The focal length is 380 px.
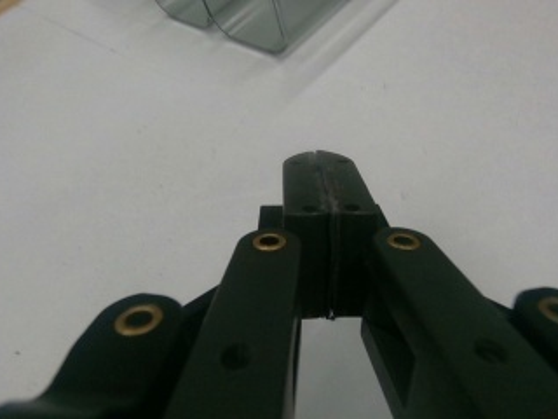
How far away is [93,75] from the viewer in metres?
0.23

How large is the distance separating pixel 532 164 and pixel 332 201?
89 millimetres

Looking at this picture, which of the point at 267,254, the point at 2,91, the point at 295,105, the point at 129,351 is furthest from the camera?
the point at 2,91

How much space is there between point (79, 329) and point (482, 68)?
0.20 meters

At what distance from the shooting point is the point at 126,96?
0.704ft

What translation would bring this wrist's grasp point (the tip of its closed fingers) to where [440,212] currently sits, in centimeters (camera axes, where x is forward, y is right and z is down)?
(2.3, 4.7, 0.5)

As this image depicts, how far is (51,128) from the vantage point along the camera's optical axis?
0.21m

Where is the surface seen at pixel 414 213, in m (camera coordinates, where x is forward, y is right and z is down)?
(0.133, 0.048, 0.002)

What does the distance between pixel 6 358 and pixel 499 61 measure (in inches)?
9.09

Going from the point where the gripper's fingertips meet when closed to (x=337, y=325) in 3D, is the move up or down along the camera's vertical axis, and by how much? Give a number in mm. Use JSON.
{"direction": "down", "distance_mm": 41}

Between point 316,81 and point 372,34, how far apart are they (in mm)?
42

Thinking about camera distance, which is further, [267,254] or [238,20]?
[238,20]

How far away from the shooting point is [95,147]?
19.6cm

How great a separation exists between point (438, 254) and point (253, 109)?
13.1 centimetres

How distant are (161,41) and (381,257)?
0.22m

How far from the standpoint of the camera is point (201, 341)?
0.06 meters

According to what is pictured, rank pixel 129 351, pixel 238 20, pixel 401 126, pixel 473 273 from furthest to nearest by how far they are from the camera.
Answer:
pixel 238 20, pixel 401 126, pixel 473 273, pixel 129 351

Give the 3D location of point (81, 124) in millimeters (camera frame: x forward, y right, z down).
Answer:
(210, -107, -46)

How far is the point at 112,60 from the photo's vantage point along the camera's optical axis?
240mm

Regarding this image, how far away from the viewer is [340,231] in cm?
8.7

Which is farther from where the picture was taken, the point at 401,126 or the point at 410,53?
the point at 410,53

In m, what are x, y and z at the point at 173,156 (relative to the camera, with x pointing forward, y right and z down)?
(0.179, -0.049, -0.025)

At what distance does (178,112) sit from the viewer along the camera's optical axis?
196mm

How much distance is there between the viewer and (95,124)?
0.21 m

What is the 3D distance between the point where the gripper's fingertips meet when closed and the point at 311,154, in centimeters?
2.3

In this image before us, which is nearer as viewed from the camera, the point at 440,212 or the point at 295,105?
the point at 440,212

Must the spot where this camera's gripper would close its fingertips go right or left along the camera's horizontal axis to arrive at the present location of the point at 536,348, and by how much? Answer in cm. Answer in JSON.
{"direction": "right", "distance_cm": 3.0}
